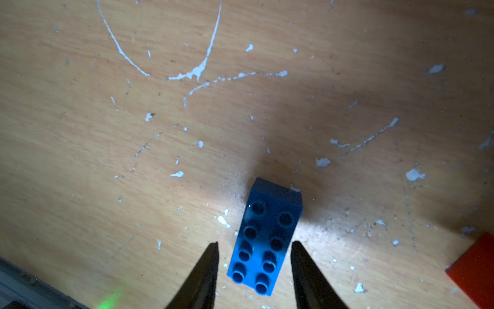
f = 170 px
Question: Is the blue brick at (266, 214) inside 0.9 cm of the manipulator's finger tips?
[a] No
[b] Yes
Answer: [a]

